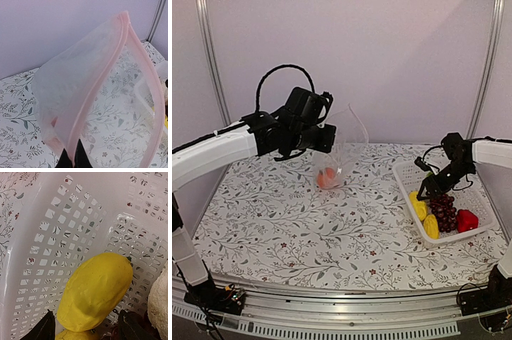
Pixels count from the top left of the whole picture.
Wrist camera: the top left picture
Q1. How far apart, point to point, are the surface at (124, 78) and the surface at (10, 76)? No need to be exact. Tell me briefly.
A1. The distance is about 52 centimeters.

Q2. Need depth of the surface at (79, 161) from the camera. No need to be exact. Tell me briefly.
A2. 6 centimeters.

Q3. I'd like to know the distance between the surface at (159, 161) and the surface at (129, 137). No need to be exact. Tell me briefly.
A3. Straight line: 15 centimeters.

